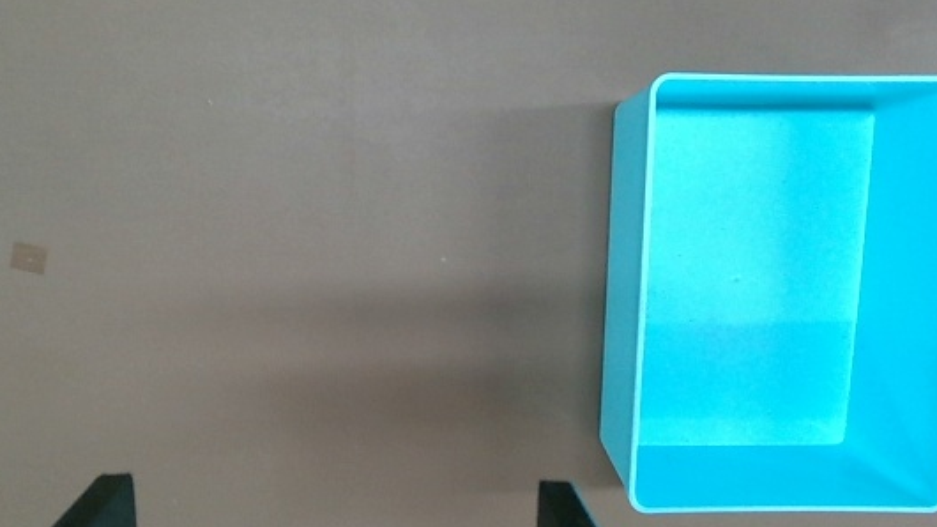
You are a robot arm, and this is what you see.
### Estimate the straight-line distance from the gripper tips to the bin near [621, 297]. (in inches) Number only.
16.8

